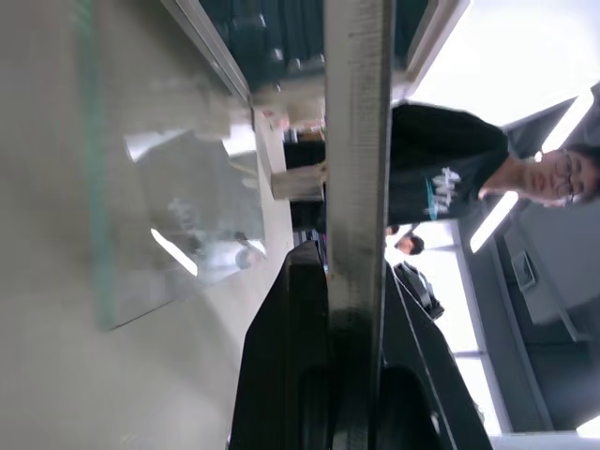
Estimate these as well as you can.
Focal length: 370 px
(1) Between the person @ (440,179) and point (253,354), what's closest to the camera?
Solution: point (253,354)
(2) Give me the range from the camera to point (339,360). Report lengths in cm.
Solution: Roughly 6.0 centimetres.
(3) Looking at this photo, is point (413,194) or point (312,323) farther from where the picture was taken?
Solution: Point (413,194) is the farther one.
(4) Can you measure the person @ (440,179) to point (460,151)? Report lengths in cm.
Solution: It comes to 8.5 centimetres.
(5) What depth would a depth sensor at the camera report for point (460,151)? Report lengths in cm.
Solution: I'd say 92.4 centimetres.
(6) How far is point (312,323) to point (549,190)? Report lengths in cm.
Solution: Best guess: 108.9 centimetres.
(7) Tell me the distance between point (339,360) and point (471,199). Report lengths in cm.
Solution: My estimate is 101.6 centimetres.
